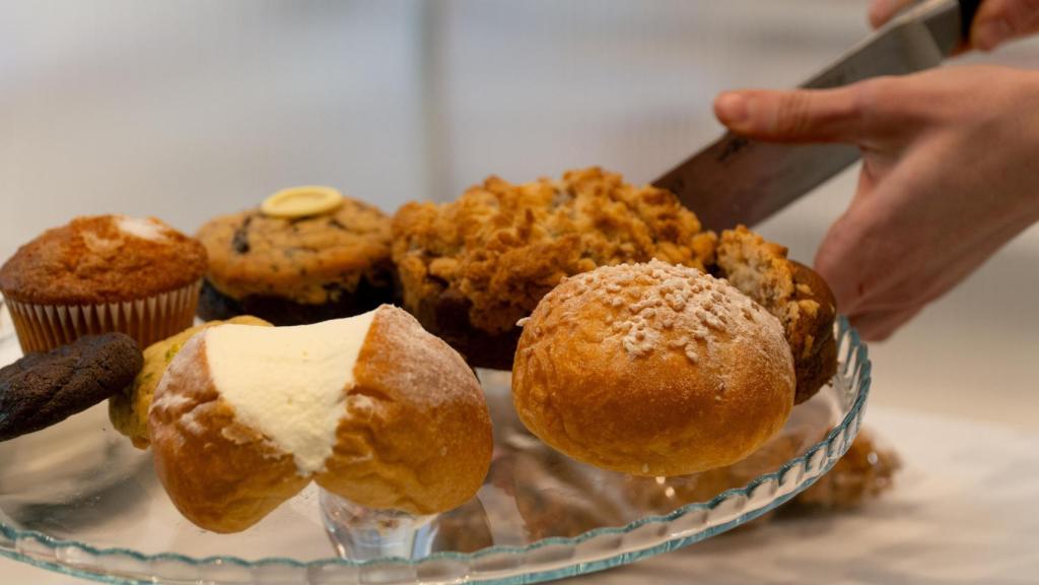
Give the true size of the cream-filled bun at <317, 417> along its longest axis. Measure in m. Round it. Answer in a sentence. -> I'd put the cream-filled bun at <317, 417> at 0.10 m.
How far does the cream-filled bun at <317, 417> lie from the point of view of this shot? Measure in m. Round it. Answer in a sentence. -> Its depth is about 0.49 m.
